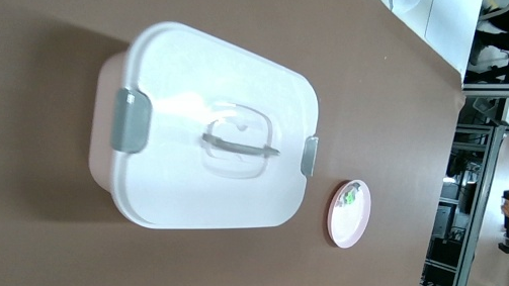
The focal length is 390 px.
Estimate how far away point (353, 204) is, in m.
1.02
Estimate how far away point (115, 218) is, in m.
0.58
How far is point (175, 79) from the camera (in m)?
0.44
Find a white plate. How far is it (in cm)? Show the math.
Pixel: (350, 205)
Edges: (342, 247), (355, 180)
Span in pixels = √((355 − 342)² + (247 − 180)²) = 68 px
True span ≈ 18.0 cm
Depth = focal length × true span ÷ span in pixels = 390 × 18.0 ÷ 68 = 103.2 cm
